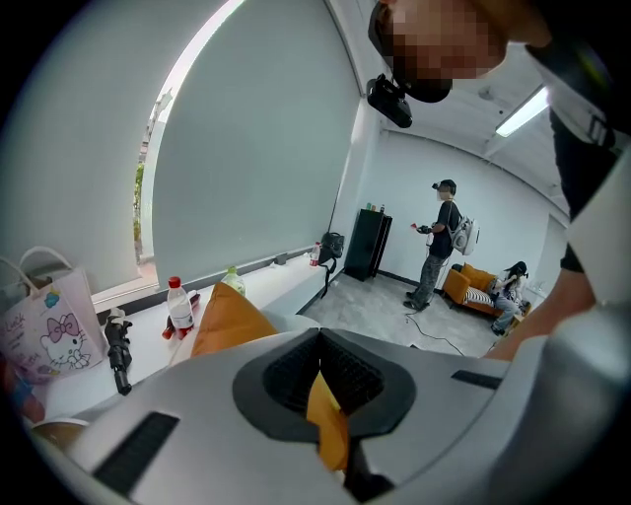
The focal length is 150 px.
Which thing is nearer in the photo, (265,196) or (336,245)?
(265,196)

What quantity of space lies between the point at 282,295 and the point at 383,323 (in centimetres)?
103.7

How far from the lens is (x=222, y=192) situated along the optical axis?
1.606 ft

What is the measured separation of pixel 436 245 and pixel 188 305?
200.0 cm

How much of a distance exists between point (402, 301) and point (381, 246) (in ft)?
2.89

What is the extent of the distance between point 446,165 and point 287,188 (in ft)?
9.33

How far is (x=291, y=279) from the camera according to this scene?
926mm

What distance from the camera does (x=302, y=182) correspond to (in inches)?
38.22

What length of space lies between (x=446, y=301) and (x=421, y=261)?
82.4 centimetres

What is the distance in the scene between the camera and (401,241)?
2407 mm

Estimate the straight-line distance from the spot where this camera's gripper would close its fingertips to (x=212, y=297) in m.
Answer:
0.30

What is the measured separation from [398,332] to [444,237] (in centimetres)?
110.4

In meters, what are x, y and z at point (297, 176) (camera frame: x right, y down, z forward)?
(-0.137, -0.516, 0.898)

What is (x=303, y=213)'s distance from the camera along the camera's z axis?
1.12m

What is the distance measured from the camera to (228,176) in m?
0.48

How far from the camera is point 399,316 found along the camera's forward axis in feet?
4.66

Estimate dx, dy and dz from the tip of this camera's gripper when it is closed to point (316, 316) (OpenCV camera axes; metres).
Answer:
(-0.020, 0.453, 1.074)

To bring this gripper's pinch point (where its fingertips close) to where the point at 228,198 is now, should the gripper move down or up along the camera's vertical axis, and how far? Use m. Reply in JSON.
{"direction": "up", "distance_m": 0.279}

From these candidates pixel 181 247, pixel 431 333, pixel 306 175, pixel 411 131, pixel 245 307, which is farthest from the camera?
pixel 411 131

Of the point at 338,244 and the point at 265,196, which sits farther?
the point at 338,244

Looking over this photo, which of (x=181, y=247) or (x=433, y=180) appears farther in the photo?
(x=433, y=180)

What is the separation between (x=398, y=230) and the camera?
2397mm

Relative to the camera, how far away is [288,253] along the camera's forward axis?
48.10 inches

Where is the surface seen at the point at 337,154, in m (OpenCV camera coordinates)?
(0.197, -1.033, 1.348)

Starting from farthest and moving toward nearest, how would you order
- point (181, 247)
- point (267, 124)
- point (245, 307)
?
point (267, 124)
point (181, 247)
point (245, 307)

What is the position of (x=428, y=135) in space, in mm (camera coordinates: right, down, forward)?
(1889, -2059, 1793)

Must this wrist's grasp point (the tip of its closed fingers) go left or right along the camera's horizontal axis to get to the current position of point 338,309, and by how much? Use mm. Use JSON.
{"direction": "right", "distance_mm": 183}
